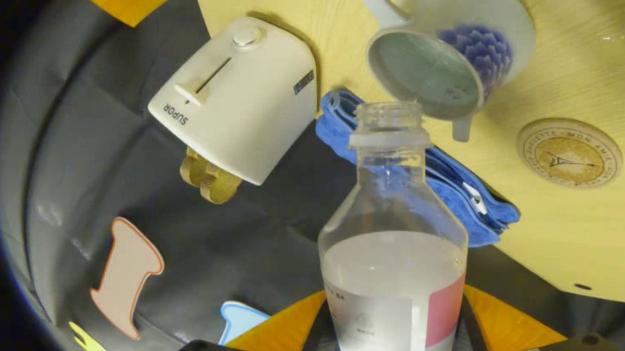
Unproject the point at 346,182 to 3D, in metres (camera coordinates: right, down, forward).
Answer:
(0.057, 0.014, 0.452)

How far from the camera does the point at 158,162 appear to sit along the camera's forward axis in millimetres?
411

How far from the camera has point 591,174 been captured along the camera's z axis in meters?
0.157

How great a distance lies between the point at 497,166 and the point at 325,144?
0.278 m

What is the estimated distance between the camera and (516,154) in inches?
8.68

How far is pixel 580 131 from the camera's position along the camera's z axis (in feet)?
0.441

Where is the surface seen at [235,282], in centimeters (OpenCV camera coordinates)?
(-14.4, 20.4, 42.2)

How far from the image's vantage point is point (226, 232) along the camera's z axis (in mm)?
433

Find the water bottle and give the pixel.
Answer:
[392, 264]

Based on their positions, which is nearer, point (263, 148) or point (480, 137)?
point (480, 137)

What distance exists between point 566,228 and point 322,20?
0.468m

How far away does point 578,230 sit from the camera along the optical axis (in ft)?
0.791

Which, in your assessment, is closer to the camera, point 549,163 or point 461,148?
point 549,163

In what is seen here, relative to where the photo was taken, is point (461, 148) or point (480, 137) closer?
point (480, 137)

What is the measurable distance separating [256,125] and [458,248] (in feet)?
0.806

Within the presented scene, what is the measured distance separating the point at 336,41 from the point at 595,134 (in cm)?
28.1

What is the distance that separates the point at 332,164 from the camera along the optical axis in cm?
45.3

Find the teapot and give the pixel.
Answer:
[451,49]

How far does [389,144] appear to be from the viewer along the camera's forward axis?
3.58 inches

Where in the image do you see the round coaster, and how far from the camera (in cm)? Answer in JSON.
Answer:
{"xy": [570, 153], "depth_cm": 16.1}
